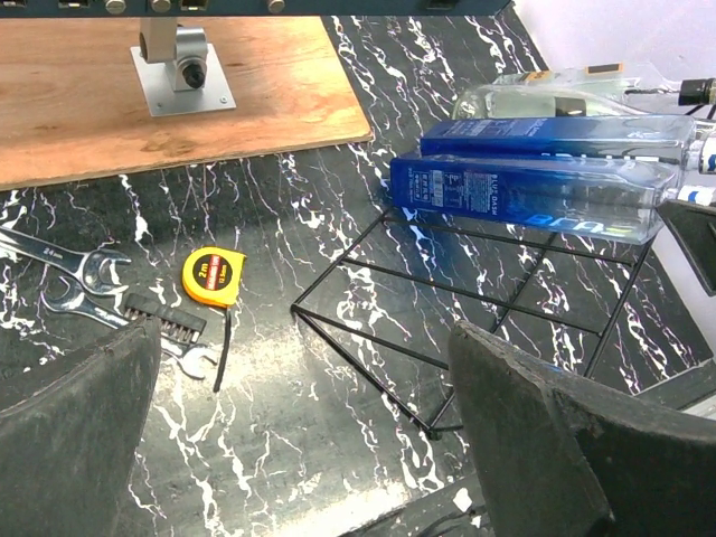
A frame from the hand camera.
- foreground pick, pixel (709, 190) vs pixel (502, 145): pixel (709, 190)
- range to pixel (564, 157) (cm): 49
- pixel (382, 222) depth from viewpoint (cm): 60
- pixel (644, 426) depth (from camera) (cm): 7
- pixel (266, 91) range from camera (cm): 59
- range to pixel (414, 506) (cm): 49
